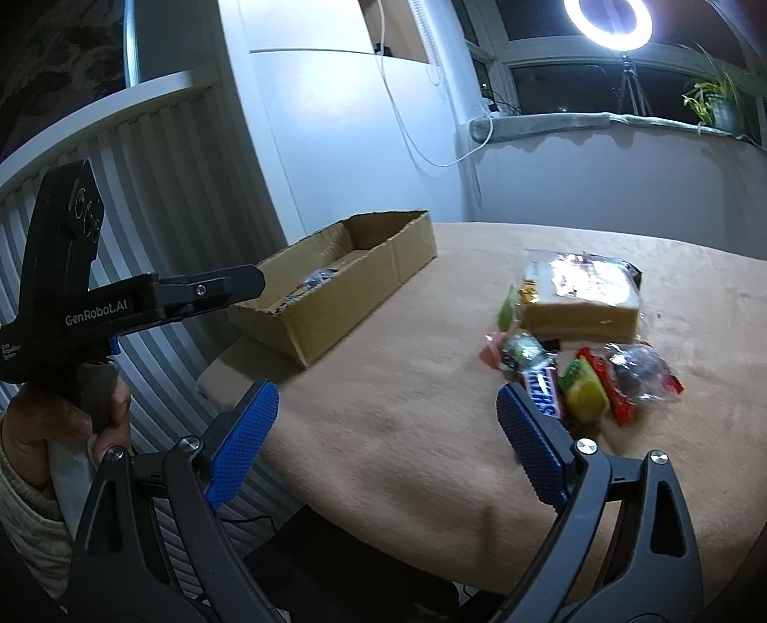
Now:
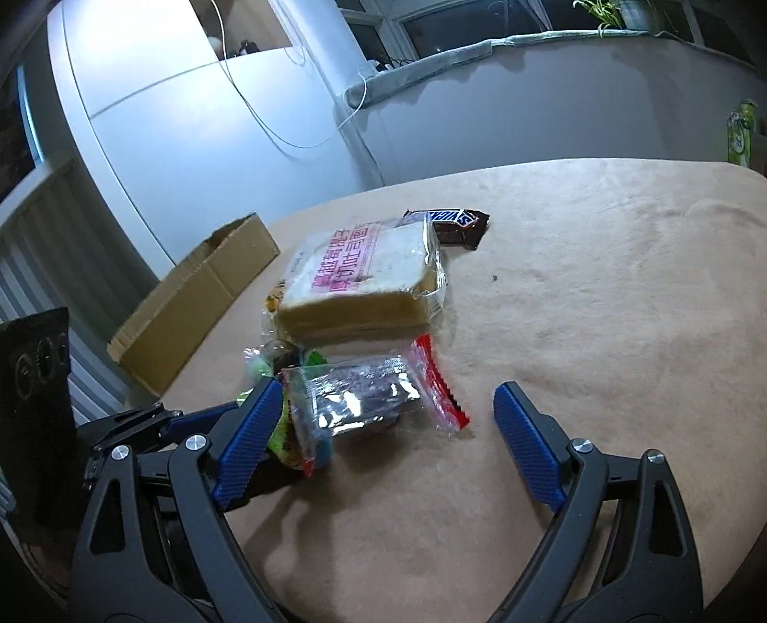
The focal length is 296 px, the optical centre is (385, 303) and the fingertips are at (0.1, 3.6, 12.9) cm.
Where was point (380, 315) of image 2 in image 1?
[608, 324]
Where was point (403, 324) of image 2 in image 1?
[619, 334]
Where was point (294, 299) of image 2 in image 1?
[546, 297]
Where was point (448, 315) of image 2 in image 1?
[638, 333]
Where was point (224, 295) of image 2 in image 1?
[394, 281]
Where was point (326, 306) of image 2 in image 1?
[573, 309]
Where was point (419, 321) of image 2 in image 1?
[629, 334]
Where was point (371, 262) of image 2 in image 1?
[599, 284]
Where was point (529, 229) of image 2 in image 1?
[667, 288]
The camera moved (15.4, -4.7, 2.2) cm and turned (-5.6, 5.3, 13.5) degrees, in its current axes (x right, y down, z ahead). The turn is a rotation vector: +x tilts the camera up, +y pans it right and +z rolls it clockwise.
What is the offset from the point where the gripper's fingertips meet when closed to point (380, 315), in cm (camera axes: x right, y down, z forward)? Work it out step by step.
Match in image 1: (608, 324)
Lens distortion: too large to triangulate
Depth ≈ 16.8 cm
Right of the camera = (x - centre x) × depth / focal length = (380 - 385) × 16.8 / 296 = -0.3 cm
Down from the camera = (y - centre y) × depth / focal length = (315 - 303) × 16.8 / 296 = 0.7 cm
Offset = (right, down, depth) - fingertips = (-0.3, 0.7, 16.8) - (0.1, 3.6, 12.9) = (-0.4, -2.9, 3.9) cm
Between the fingers? no
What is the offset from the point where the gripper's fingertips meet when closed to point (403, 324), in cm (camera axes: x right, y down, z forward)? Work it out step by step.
Match in image 1: (619, 334)
Lens distortion: too large to triangulate
Depth ≈ 16.7 cm
Right of the camera = (x - centre x) × depth / focal length = (403 - 385) × 16.7 / 296 = 1.0 cm
Down from the camera = (y - centre y) × depth / focal length = (324 - 303) × 16.7 / 296 = 1.2 cm
Offset = (right, down, depth) - fingertips = (1.0, 1.2, 16.7) - (0.1, 3.6, 12.9) = (0.9, -2.4, 3.8) cm
Between the fingers? no
